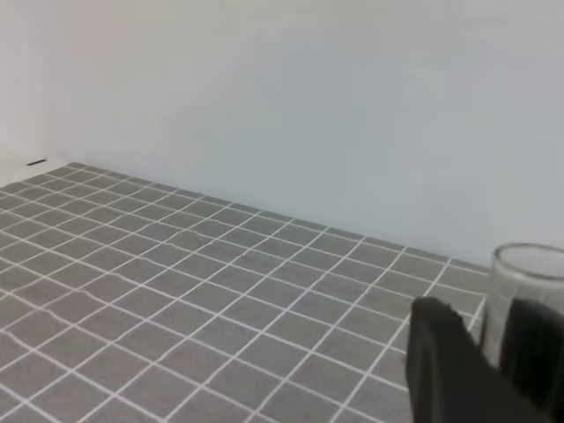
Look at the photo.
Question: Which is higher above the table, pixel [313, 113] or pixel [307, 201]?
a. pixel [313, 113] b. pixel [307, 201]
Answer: a

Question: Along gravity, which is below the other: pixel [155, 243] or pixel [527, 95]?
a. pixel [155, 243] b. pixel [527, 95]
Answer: a

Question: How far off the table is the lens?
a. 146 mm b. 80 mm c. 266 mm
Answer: c

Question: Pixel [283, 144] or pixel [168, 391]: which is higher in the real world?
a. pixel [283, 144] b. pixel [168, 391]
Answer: a

